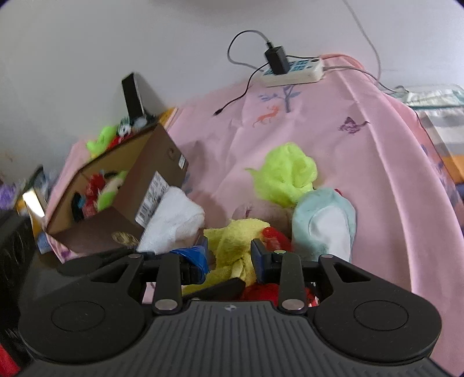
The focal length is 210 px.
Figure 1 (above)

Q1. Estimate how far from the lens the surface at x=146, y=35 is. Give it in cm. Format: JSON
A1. {"estimate_cm": 50.9}

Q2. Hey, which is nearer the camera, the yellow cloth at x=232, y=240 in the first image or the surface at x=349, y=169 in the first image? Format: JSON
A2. {"estimate": "yellow cloth at x=232, y=240 in the first image"}

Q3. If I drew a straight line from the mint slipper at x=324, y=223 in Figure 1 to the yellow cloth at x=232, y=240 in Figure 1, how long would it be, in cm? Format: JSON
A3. {"estimate_cm": 8.9}

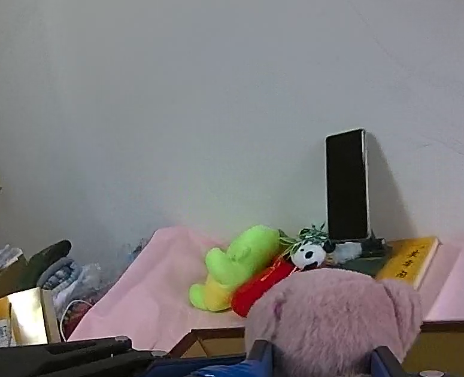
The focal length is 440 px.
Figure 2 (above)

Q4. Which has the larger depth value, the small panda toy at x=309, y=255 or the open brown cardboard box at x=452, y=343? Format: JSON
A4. {"estimate": "small panda toy"}

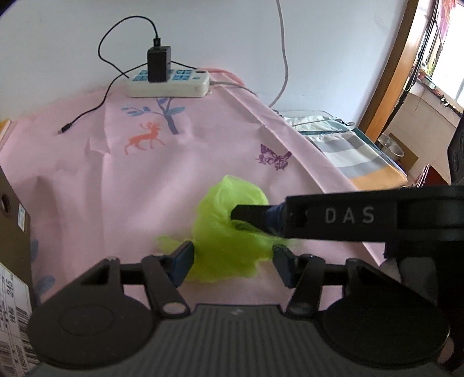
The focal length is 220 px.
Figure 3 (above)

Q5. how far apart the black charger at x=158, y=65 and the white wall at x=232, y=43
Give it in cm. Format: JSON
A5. {"estimate_cm": 25.4}

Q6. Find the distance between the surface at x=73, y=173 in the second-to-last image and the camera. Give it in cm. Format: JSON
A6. {"estimate_cm": 122.4}

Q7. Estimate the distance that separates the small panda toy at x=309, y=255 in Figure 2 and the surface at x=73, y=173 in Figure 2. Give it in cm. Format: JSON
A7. {"estimate_cm": 81.1}

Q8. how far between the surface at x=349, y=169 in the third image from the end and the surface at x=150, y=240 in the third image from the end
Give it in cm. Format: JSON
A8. {"estimate_cm": 27.1}

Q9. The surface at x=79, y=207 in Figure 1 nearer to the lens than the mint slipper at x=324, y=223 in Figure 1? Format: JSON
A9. {"estimate": false}

